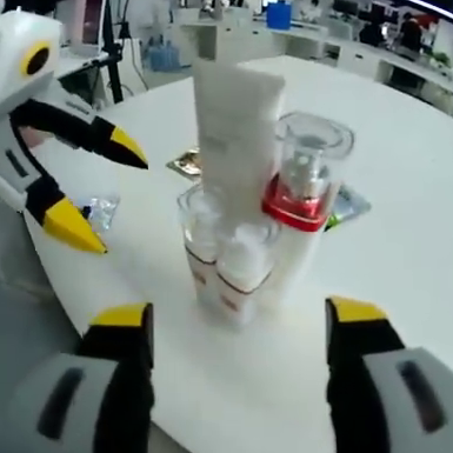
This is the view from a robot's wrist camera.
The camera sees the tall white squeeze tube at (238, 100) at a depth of 0.119 metres.
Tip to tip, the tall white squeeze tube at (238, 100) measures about 0.084 metres.
